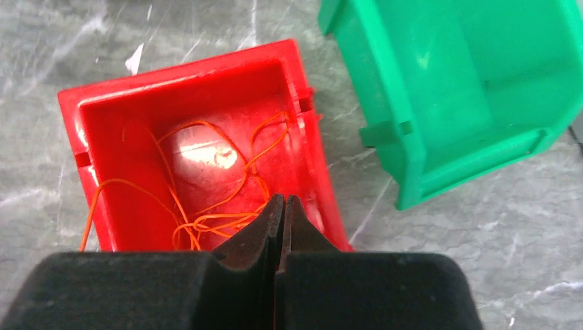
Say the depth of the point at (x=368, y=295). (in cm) 3.0 cm
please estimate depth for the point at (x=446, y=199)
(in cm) 24.1 cm
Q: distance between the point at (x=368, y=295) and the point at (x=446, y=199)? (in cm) 24.1 cm
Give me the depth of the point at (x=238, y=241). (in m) 0.087 m
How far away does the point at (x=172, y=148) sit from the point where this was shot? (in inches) 8.6 in
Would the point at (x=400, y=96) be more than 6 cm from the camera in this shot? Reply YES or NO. YES
